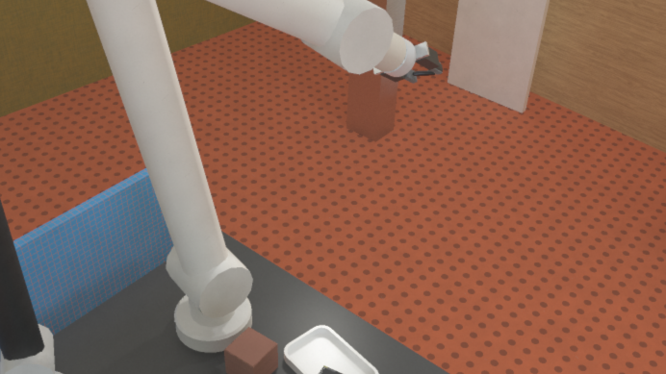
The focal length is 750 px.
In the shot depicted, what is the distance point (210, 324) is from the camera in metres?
1.179

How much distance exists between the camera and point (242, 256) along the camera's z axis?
53.69 inches

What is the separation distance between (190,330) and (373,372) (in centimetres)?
29.4

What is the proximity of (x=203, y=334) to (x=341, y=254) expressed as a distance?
1433 mm

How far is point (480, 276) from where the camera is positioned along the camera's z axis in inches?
99.10

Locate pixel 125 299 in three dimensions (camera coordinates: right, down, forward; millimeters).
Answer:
(-349, 190, 1272)

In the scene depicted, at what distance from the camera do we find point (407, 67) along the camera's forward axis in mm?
1143

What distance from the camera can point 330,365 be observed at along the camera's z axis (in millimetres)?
1168

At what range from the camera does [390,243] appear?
2635 mm

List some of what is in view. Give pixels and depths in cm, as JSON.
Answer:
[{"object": "tray", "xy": [329, 354], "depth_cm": 118.6}, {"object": "block", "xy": [251, 358], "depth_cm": 110.8}]

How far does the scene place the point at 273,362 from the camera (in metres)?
1.147

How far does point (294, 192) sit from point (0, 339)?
6.255 feet

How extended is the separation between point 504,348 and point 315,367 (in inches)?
49.38

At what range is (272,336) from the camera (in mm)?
1217

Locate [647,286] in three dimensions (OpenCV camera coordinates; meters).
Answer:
(1.056, 0.336, 2.498)
